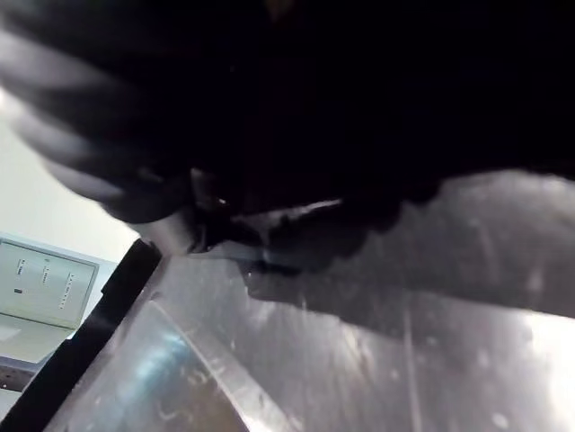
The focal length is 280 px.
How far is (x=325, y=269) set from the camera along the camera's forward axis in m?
0.071

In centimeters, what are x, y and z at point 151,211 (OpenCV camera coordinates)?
(-2.7, -0.4, 6.3)

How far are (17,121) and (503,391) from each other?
0.079 meters

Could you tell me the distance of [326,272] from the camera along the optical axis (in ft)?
0.232

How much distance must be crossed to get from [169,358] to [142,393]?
2.5 cm

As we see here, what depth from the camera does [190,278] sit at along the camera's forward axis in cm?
12.2

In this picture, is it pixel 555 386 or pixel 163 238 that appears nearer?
pixel 555 386

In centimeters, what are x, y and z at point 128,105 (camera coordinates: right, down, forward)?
(-2.2, -1.9, 4.3)

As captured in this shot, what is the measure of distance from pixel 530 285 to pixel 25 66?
0.075 meters

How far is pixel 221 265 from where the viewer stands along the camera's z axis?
0.107m

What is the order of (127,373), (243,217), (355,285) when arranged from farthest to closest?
(127,373)
(243,217)
(355,285)

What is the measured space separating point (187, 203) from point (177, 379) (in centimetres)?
6.5

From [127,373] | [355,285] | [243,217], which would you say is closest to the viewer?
[355,285]

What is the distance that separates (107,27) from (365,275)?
6.1 cm

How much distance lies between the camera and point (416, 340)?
0.163ft

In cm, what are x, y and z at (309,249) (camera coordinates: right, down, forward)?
(0.9, 0.5, 7.5)

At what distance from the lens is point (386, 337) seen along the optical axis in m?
0.054

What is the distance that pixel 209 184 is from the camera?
0.085 metres

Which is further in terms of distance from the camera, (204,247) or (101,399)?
(101,399)

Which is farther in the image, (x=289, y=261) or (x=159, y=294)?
(x=159, y=294)

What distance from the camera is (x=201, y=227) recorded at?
8.6cm

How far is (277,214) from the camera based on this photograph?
0.084 metres

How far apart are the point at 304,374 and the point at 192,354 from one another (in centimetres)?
5.0
